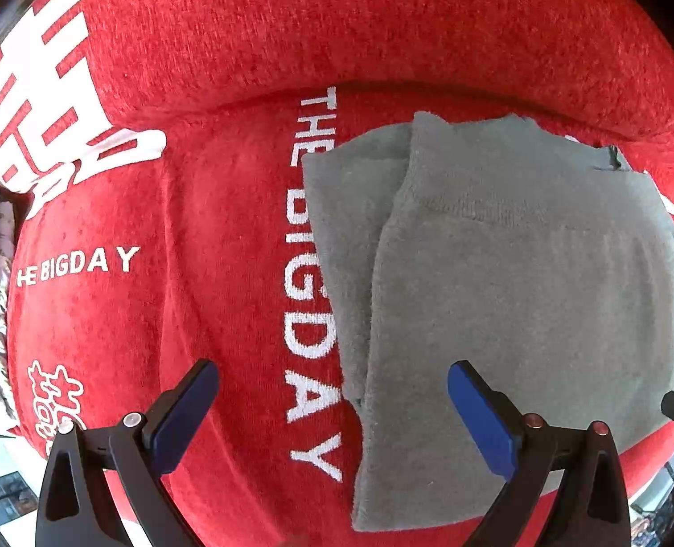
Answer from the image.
Input: how much further back is the spot at pixel (515, 255) compared to the spot at pixel (552, 376)
Use centimeters.
Output: 4 cm
Input: how much further back is the spot at pixel (132, 143) compared to the spot at pixel (388, 400)
Use centimeters.
Output: 11 cm
Input: how much further back is the spot at pixel (144, 316) compared to the spot at pixel (491, 491)
Use centimeters.
Output: 9 cm
Input: Give the depth of the spot at pixel (226, 328) relative to the camera. Use centimeters.
Output: 17 cm
Input: Between the spot at pixel (552, 376) and the spot at pixel (491, 491), what's the distance (centimeters)?
Output: 9 cm
